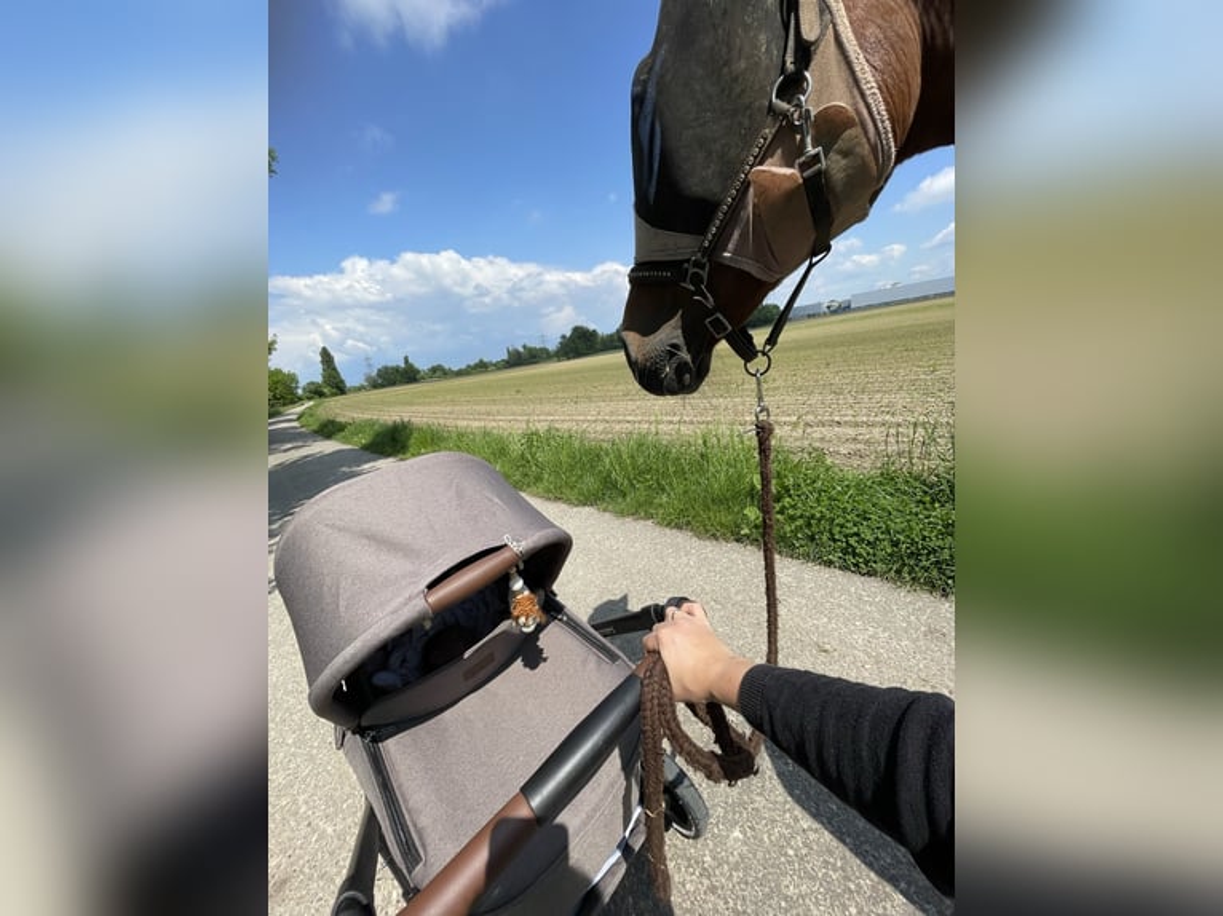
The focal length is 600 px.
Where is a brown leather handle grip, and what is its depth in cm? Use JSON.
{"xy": [471, 580], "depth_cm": 79.6}
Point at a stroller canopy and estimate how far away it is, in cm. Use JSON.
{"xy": [396, 557], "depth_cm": 79.9}
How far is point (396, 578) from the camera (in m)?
0.78
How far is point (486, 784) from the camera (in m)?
0.82
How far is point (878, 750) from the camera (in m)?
0.47
